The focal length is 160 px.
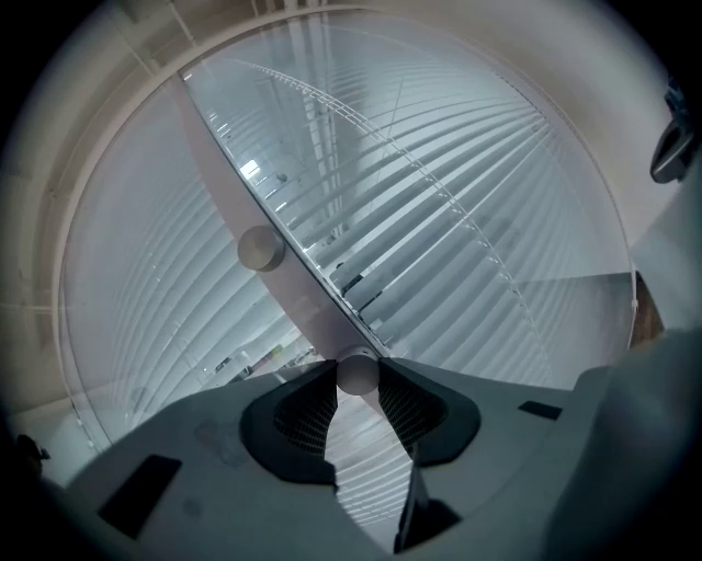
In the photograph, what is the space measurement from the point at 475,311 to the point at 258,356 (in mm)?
199

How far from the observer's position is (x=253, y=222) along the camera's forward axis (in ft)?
0.39

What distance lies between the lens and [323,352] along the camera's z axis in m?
0.11

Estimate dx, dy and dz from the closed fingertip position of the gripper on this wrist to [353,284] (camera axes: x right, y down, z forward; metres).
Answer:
(-0.008, -0.050, 0.018)

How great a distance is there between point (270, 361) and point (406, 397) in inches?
4.26

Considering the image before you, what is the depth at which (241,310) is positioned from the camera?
0.402 feet

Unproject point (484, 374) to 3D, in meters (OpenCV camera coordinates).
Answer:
(0.133, 0.097, 0.129)

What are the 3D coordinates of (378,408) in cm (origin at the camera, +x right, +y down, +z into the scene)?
(2.2, 11.0, 12.0)

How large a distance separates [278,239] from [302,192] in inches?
2.12

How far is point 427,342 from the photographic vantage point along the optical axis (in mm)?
126

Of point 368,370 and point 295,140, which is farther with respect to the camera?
point 295,140

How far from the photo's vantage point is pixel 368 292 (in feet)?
0.42

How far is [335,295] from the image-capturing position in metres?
0.12

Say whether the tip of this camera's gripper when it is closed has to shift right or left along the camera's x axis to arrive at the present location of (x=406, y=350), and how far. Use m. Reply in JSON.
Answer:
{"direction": "right", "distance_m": 0.035}

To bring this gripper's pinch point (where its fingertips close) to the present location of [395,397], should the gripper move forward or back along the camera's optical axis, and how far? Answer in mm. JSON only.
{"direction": "back", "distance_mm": 32}

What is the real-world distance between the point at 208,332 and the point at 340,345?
0.12m

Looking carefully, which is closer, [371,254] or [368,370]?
[368,370]

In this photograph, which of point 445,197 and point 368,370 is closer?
point 368,370

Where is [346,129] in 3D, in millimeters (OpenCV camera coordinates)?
(-8, -159, 140)

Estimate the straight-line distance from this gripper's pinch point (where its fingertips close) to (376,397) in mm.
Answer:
44

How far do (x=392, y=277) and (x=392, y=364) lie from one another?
0.221 feet

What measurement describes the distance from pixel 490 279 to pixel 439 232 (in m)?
0.07

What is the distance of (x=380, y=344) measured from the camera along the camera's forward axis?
0.428 feet

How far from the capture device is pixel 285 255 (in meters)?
0.12

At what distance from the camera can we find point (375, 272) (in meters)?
0.13
